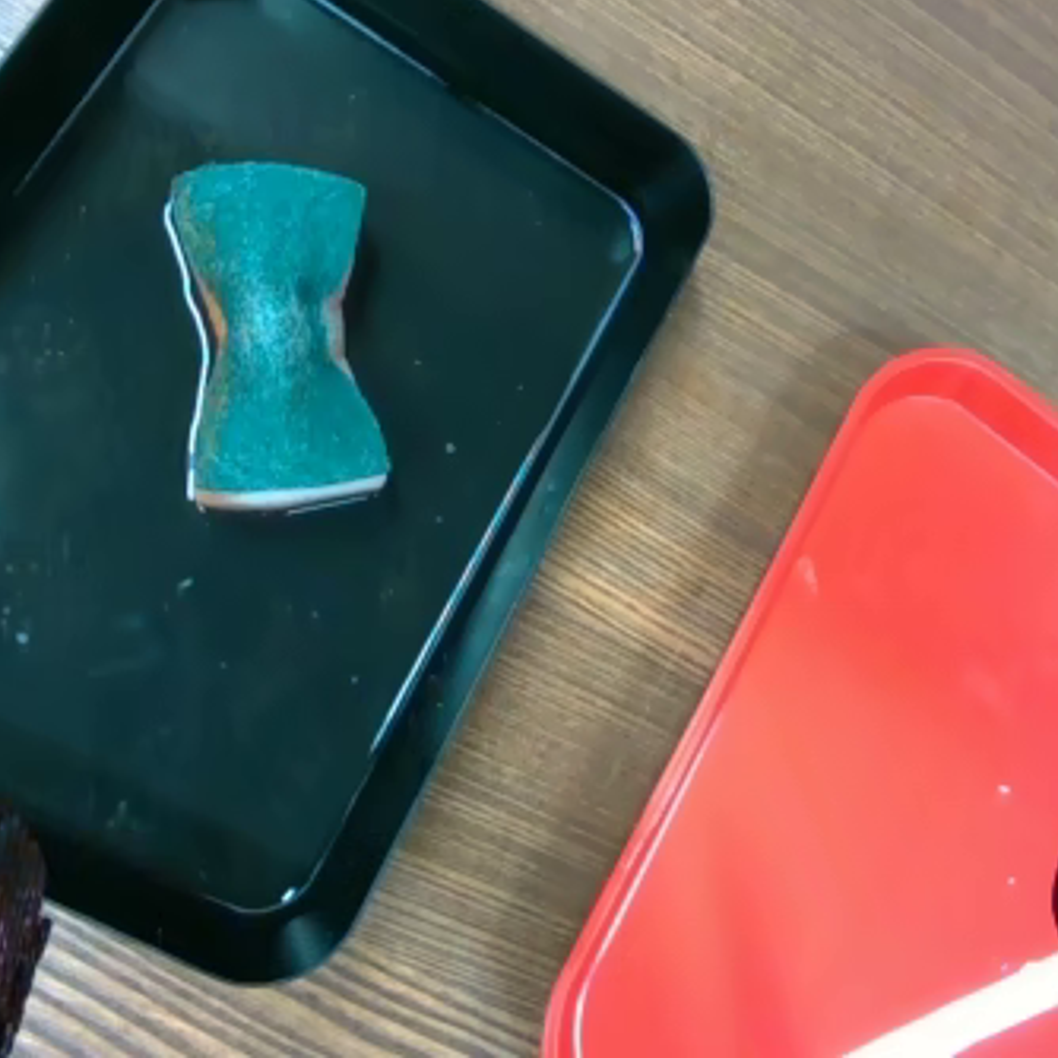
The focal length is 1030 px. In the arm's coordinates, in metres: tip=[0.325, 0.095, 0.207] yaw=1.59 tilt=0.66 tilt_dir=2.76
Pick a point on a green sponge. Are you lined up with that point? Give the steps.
Green sponge: at (283, 337)
Spot straight below the gripper: (323, 704)
Error right in the picture ≈ -0.018 m
Error up in the picture ≈ 0.100 m
Picture right, in the arm's axes = (cos(yaw), sin(yaw)) = (cos(1.59), sin(1.59)) = (-0.019, 1.000)
Picture up, in the arm's axes = (-sin(yaw), cos(yaw)) = (-1.000, -0.019)
Move = error right × picture right + error up × picture up = -0.018 × (-0.019, 1.000) + 0.100 × (-1.000, -0.019) = (-0.100, -0.020) m
Goal = tip + move = (0.325, 0.095) + (-0.100, -0.020) = (0.225, 0.075) m
Length of the move = √((-0.100)² + (-0.020)²) = 0.102 m
Lined up (within 0.02 m)? 0.102 ≥ 0.02, so no
